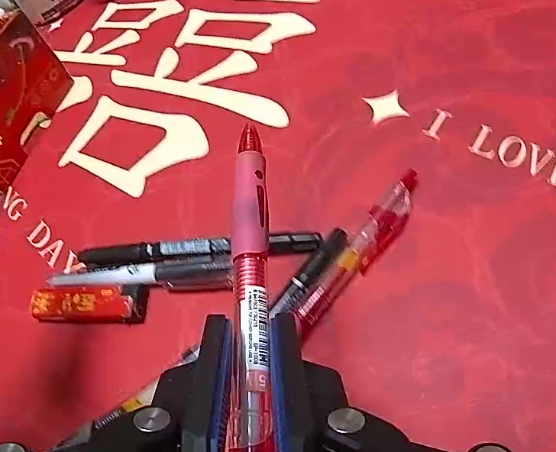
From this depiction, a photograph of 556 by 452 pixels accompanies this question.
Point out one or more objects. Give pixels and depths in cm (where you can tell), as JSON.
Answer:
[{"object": "clear barrel", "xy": [253, 266]}, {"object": "black marker pen", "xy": [171, 250], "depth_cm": 23.4}, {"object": "red transparent pen", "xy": [362, 246]}]

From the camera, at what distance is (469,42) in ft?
0.861

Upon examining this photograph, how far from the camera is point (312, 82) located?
28.3 centimetres

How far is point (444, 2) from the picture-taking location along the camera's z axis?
11.41 inches

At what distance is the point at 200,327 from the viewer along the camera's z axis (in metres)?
0.216

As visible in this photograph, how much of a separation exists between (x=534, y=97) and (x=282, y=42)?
17.6 cm

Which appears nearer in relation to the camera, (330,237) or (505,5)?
(330,237)

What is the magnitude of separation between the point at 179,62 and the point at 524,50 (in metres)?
0.248

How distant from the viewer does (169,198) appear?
267 mm

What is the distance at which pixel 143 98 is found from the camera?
333mm

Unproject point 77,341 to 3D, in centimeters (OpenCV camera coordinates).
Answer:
(-10.8, 6.4, 23.3)

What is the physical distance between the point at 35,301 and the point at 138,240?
7.2 cm

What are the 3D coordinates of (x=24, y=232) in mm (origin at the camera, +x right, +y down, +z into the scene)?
(-177, 6, 296)

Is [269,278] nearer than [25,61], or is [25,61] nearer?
[269,278]

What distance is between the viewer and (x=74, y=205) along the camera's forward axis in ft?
0.959

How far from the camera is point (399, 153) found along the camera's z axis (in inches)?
9.23

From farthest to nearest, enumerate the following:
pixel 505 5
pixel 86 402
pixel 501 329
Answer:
pixel 505 5, pixel 86 402, pixel 501 329

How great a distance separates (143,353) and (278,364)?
0.142 metres
